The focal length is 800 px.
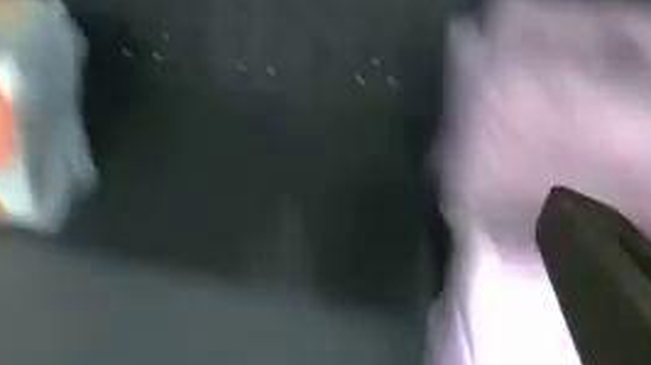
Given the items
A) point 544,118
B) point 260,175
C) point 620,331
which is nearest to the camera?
point 620,331

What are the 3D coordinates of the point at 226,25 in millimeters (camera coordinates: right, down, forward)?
(-59, -92, 489)

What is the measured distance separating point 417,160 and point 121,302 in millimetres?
188

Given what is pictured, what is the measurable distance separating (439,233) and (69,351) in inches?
7.81

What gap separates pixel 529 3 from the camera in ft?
1.379

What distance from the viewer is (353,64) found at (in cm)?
49.5

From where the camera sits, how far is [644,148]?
37.0 centimetres

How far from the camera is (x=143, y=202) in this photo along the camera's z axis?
43.7 cm

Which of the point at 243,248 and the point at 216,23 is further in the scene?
the point at 216,23

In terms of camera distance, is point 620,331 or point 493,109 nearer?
point 620,331

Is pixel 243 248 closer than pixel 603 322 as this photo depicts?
No

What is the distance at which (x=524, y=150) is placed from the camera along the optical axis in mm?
385

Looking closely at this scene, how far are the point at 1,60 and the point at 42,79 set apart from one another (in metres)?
0.022

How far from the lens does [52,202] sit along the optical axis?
0.411m

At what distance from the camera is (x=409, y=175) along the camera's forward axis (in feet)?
1.538

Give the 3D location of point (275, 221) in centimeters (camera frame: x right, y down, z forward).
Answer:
(-2.7, 2.2, 43.5)

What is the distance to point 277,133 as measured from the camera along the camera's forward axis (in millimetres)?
487

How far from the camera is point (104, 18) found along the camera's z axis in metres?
0.500

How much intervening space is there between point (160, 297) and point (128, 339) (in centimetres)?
2.9

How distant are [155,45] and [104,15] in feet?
0.120

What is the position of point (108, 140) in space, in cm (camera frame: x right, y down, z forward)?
(-12.7, -2.5, 47.0)

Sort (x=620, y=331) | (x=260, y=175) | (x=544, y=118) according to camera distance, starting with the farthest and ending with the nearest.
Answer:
(x=260, y=175) → (x=544, y=118) → (x=620, y=331)

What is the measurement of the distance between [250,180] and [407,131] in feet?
0.327
